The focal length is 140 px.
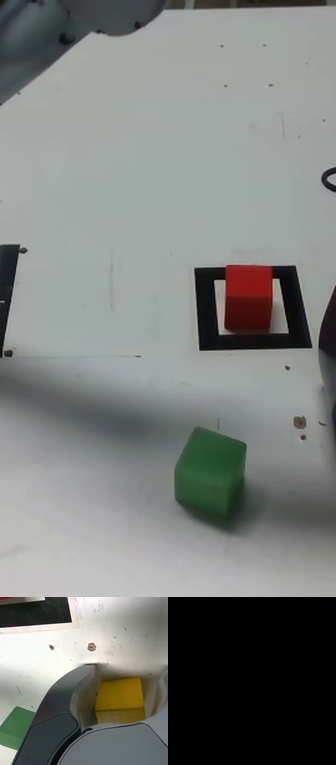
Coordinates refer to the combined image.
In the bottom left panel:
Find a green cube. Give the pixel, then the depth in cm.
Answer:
[13, 727], 18.9 cm

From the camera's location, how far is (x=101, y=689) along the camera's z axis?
0.443ft

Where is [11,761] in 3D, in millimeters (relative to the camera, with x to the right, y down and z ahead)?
(-173, 193, 354)

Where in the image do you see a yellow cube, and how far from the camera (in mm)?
(120,694), 122 mm

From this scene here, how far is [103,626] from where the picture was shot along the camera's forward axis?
116 mm

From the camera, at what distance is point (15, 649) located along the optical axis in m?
0.149

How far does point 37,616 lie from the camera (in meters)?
0.123

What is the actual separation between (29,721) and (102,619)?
16.1 cm

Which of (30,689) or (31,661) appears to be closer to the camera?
(31,661)

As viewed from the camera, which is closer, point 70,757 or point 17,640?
point 70,757

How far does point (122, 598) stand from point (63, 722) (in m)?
0.093

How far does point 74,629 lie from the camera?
0.403ft

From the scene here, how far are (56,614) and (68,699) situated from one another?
7.5 centimetres

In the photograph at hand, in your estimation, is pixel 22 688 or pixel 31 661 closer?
pixel 31 661

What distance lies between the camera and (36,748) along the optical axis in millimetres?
63

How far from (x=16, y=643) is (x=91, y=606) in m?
0.084

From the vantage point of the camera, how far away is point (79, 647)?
132mm

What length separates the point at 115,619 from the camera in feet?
0.362

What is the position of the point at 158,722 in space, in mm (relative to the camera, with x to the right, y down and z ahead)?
(32, 18, 60)
